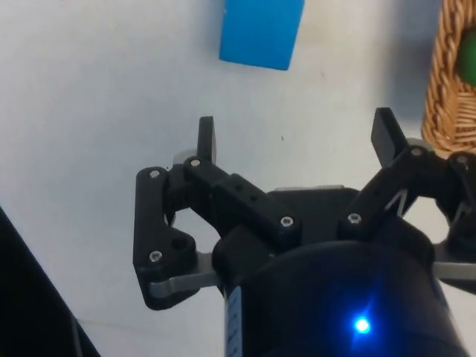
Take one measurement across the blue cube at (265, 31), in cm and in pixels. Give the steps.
True size ≈ 4.8 cm
Opposite edges: (222, 27), (296, 35)
Size in pixels = √((296 − 222)² + (35 − 27)²) = 74 px
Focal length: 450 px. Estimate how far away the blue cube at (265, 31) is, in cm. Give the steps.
Distance from the camera = focal length × true size / size in pixels = 450 × 4.8 / 74 = 29.2 cm
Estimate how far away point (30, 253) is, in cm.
52.1
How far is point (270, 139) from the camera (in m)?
0.410
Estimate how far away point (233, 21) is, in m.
0.289
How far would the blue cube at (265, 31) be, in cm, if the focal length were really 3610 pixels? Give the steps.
Distance from the camera = focal length × true size / size in pixels = 3610 × 4.8 / 74 = 234.2 cm
